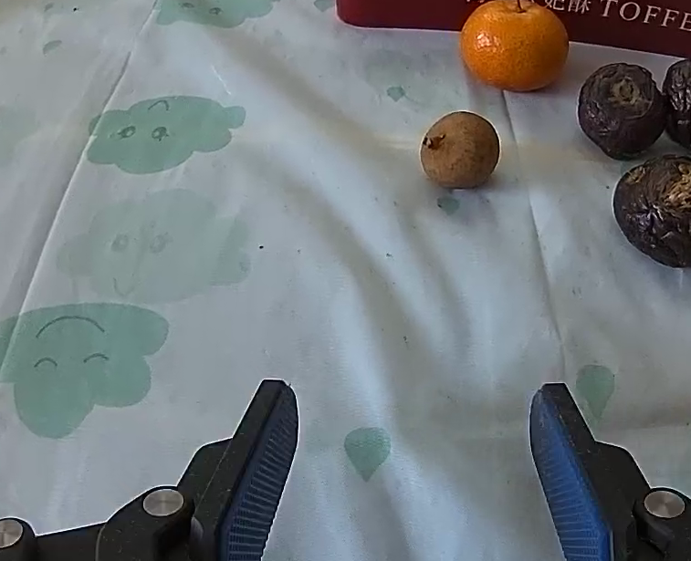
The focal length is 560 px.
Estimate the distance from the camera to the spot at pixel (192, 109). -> 8.4 inches
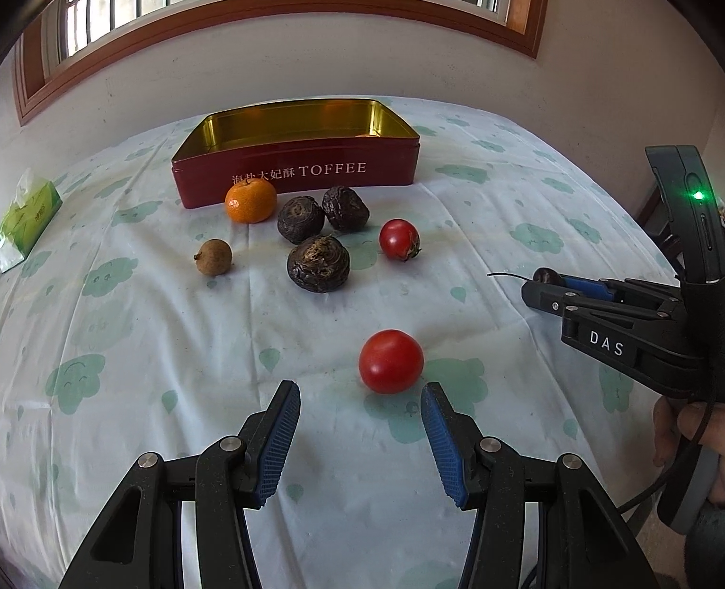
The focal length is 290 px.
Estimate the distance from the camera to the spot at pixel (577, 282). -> 6.6 inches
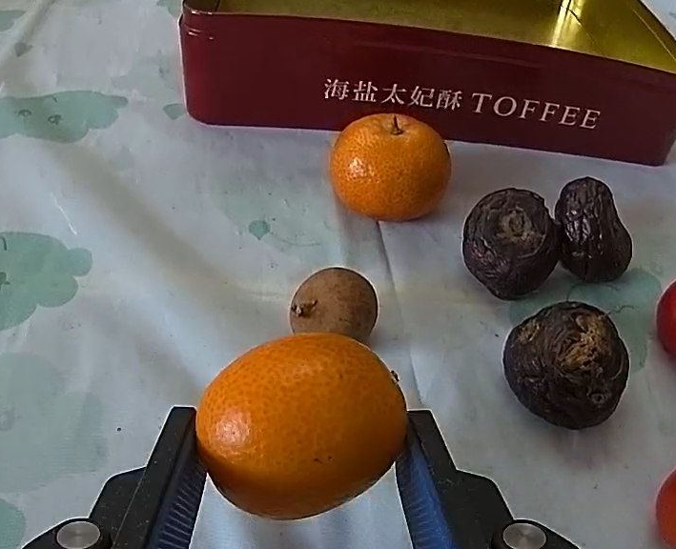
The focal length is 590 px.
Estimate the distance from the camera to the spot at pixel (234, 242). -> 7.8 inches
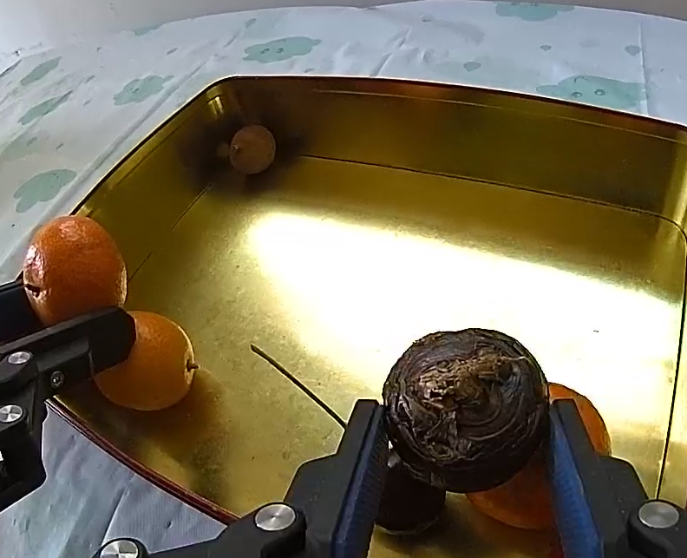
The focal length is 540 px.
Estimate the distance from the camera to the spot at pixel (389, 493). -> 5.2 inches
